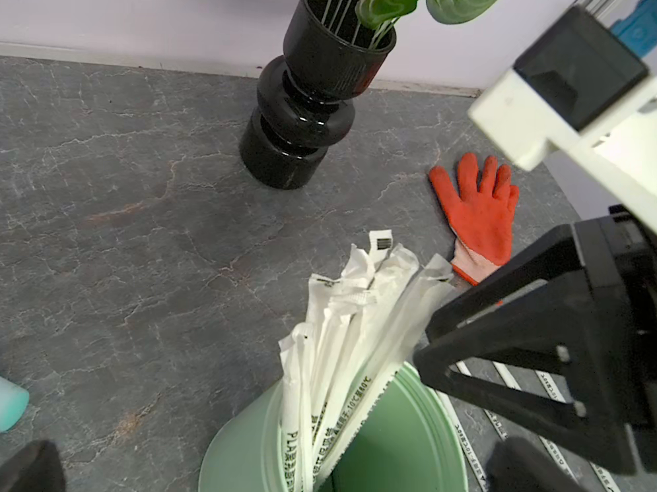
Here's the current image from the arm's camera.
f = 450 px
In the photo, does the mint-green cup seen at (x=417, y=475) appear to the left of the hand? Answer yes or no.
no
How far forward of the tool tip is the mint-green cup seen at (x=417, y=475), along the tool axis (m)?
roughly 0.080 m
